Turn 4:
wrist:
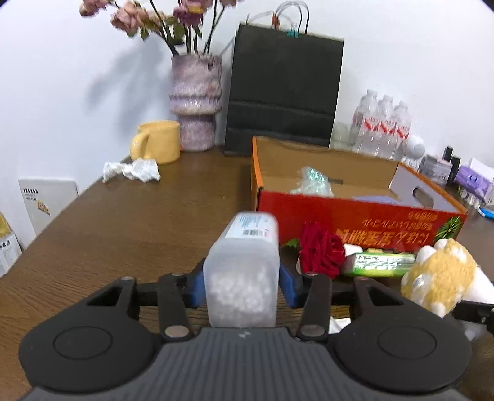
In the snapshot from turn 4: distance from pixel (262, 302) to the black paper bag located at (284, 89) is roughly 49.7 cm
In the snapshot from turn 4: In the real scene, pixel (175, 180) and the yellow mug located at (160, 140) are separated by 11.2 cm, point to point.
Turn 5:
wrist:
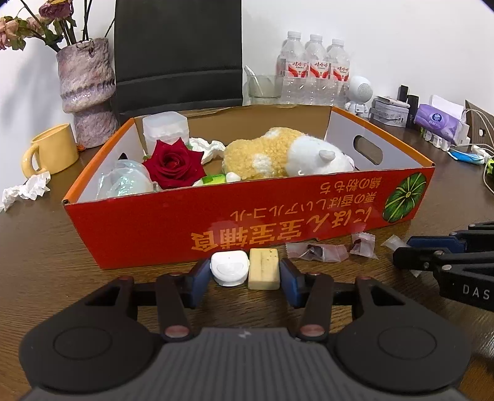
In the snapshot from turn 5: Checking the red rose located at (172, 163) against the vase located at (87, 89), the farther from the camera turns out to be the vase.
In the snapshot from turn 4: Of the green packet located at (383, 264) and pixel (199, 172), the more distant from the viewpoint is pixel (199, 172).
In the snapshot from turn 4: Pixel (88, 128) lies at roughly 61.7 cm from the camera.
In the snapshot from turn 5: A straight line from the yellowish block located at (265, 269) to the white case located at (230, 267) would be 2.4 cm long.
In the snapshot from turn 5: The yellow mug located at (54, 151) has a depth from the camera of 31.3 cm.
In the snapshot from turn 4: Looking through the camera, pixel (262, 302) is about 10.7 cm away.
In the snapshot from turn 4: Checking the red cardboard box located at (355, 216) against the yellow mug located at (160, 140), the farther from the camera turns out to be the yellow mug.
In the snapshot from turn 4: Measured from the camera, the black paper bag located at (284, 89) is 48.9 cm away.
